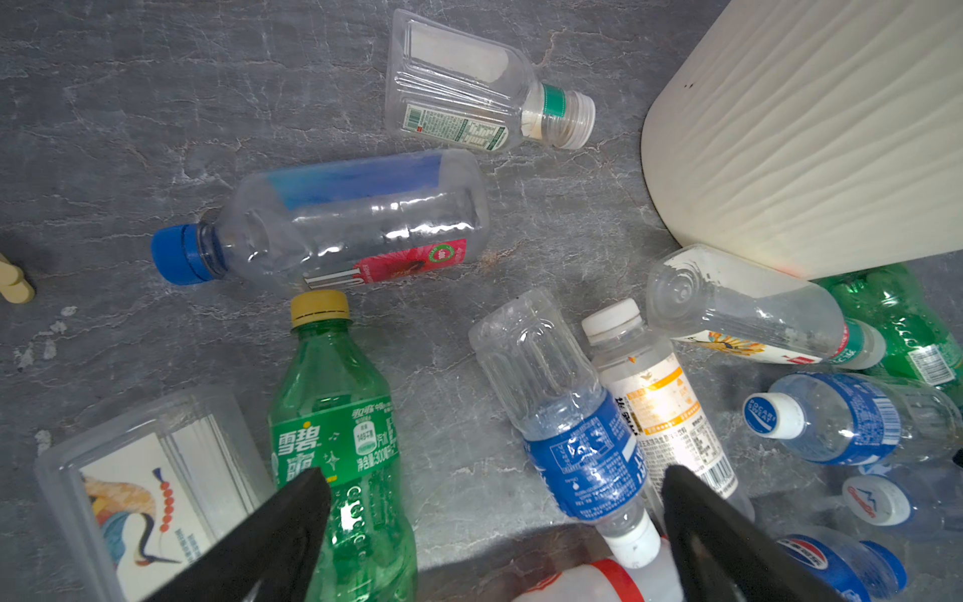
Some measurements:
Consider the blue-labelled bottle located at (x=563, y=410). Is the green Sprite bottle located at (x=329, y=421) to its right or its left in the image? Return JSON. Answer: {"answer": "left"}
In relation to the blue label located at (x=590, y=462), is the green Sprite bottle located at (x=329, y=421) right or left in the image? Return JSON. Answer: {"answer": "left"}
Is the blue label too wide for a 2.3cm grip? Return JSON. Answer: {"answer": true}
Is the blue-labelled bottle located at (x=563, y=410) too wide to fit between the fingers when they open to 2cm? Return JSON. Answer: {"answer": true}
